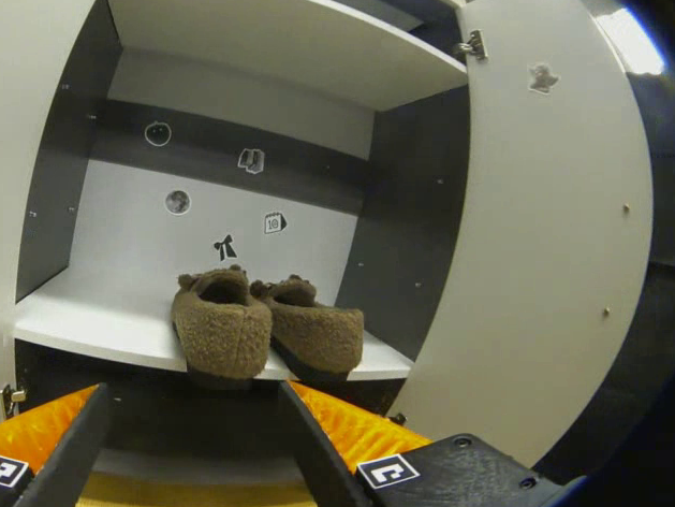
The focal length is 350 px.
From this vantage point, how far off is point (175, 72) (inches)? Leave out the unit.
17.7
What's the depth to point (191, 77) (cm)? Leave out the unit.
46.5
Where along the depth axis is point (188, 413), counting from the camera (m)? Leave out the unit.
0.432
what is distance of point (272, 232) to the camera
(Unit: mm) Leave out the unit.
589
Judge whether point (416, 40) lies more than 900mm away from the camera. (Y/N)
N
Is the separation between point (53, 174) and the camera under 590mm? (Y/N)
Y
